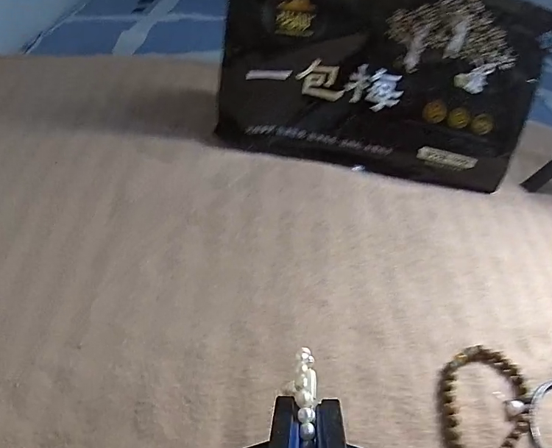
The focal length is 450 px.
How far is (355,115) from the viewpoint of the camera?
12.87 inches

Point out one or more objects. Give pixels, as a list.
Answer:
- white pearl strand (306, 381)
- necklace (457, 414)

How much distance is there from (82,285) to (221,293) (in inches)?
3.07

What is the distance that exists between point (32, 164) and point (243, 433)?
243 mm

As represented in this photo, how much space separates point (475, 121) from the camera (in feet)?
1.046

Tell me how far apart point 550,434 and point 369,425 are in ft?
0.368

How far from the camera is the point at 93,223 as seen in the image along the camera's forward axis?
26.6cm

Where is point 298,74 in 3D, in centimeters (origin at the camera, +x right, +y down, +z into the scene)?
(1.5, -10.7, 31.2)

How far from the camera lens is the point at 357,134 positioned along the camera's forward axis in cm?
33.3

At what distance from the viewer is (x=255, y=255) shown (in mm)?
266

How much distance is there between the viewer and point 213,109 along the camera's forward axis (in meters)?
0.373

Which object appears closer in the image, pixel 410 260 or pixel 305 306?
pixel 305 306

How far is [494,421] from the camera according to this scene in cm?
20.4

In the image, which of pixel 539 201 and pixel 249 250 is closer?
pixel 249 250

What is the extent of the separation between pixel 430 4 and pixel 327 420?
283 millimetres

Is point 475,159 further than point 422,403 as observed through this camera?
Yes

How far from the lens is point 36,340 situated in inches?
8.06

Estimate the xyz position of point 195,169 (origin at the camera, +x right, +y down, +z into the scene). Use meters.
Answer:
(-0.056, -0.039, 0.314)
